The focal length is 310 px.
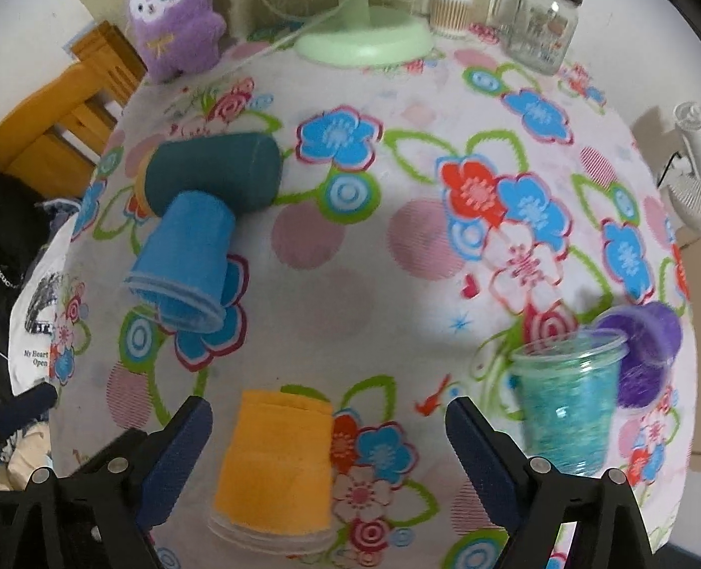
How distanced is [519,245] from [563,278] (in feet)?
0.15

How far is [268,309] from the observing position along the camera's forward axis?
0.682ft

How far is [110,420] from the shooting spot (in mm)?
189

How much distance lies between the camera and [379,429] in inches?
7.05

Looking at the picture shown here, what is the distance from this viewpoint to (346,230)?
0.22 metres

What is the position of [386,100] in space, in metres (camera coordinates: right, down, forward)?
(0.037, -0.179, 0.261)

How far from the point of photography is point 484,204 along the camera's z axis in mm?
220

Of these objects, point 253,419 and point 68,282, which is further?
point 68,282

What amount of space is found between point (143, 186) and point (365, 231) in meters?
0.18

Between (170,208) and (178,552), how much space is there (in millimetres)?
278

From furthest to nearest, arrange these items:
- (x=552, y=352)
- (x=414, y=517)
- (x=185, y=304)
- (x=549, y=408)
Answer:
(x=185, y=304)
(x=552, y=352)
(x=414, y=517)
(x=549, y=408)

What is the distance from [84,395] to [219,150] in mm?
254

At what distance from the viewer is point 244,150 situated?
189mm

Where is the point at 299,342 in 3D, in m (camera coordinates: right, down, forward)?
(-0.033, 0.038, 0.200)

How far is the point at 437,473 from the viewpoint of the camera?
167 millimetres

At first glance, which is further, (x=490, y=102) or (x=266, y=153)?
(x=490, y=102)

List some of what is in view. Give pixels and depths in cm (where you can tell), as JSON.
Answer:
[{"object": "blue cup", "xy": [184, 263], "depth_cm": 15.9}, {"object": "dark teal cup", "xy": [214, 171], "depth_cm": 18.7}, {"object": "flowered tablecloth", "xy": [380, 283], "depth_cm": 20.7}, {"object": "purple cup", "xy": [646, 352]}, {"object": "plush toy", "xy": [170, 17]}, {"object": "orange cup", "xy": [276, 468]}]

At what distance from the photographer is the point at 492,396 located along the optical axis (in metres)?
0.18
